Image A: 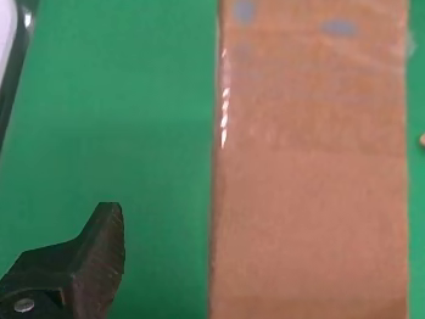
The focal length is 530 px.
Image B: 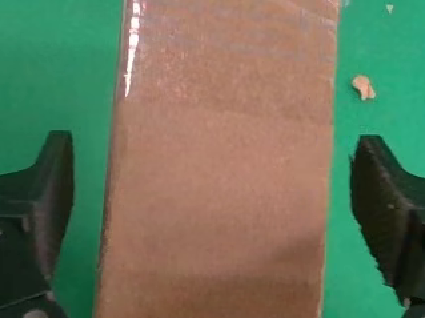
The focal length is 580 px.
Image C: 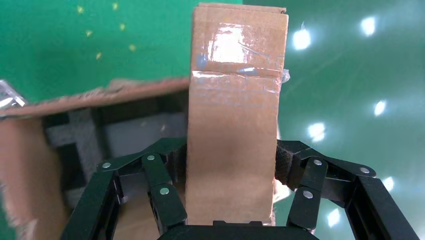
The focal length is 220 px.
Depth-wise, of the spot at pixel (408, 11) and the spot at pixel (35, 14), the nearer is the spot at pixel (35, 14).
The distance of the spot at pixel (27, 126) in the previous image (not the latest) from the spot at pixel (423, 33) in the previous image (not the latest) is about ten inches.
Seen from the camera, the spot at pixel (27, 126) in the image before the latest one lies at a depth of fourteen inches.
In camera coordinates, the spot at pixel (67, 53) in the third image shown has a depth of eighteen inches.
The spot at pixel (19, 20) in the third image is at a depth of seventeen inches.
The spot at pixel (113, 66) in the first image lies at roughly sixteen inches from the camera.
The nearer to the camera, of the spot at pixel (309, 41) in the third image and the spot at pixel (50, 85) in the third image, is the spot at pixel (50, 85) in the third image.
